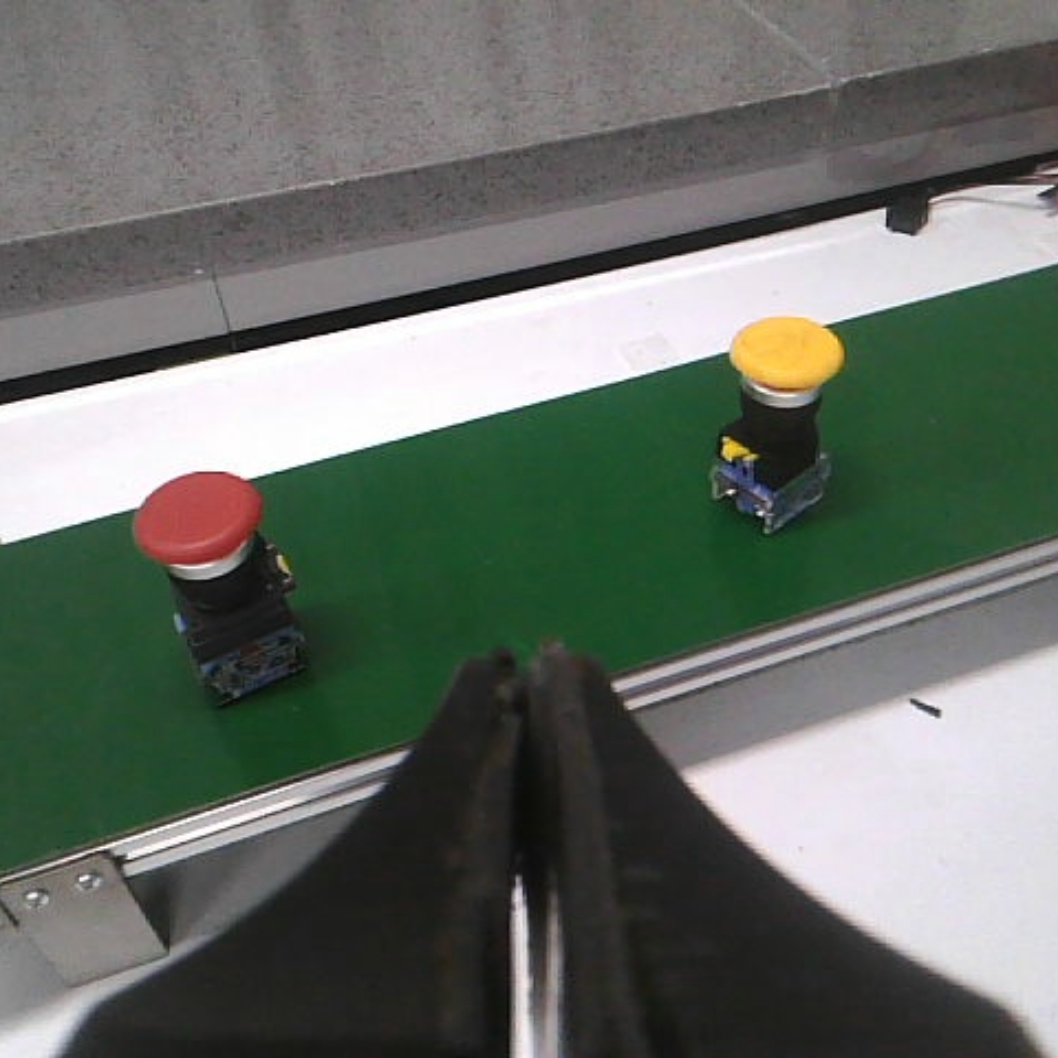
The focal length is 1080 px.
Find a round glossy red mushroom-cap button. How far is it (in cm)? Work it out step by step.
Location: (197, 519)
Endpoints: (135, 519), (258, 519)
Size in the image = 258 - 135 = 123 px
True size ~ 3.7 cm
Depth = focal length * true size / size in the image = 1080 * 3.7 / 123 = 32.5 cm
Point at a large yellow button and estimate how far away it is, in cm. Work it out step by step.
Location: (779, 351)
Endpoints: (730, 353), (843, 353)
Size in the image = 843 - 730 = 113 px
True size ~ 3.7 cm
Depth = focal length * true size / size in the image = 1080 * 3.7 / 113 = 35.4 cm
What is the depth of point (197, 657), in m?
0.34
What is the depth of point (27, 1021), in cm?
36.1
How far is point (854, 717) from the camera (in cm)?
42.4
